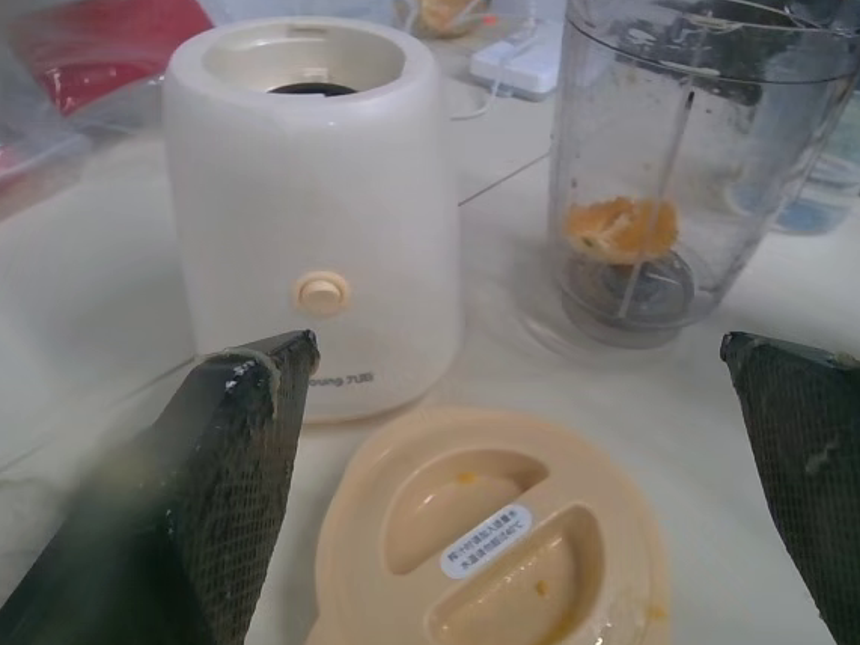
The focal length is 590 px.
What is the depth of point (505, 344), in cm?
32.5
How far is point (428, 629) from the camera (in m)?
0.188
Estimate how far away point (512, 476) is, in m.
0.242
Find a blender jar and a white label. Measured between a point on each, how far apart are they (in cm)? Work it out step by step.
Blender jar: at (711, 65), depth ≈ 20.9 cm
White label: at (511, 522), depth ≈ 21.6 cm
Difference across the image ≈ 18.0 cm
Depth difference = 21.6 - 20.9 = 0.7 cm
Straight-line distance = √(difference across the image² + depth difference²) = √(18.0² + 0.7²) = 18.0 cm
